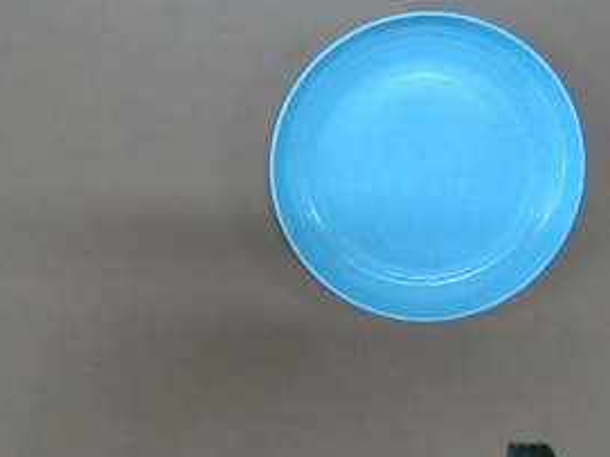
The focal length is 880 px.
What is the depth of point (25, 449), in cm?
60.0
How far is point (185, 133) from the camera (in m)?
0.574
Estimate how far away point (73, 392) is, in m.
0.596
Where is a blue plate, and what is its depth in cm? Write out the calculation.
Location: (426, 156)
Edge pixels: (271, 166), (584, 166)
Size in pixels = 584 - 271 = 313 px
Physical size ≈ 19.6 cm
Depth = focal length × physical size / size in pixels = 880 × 19.6 / 313 = 55.1 cm
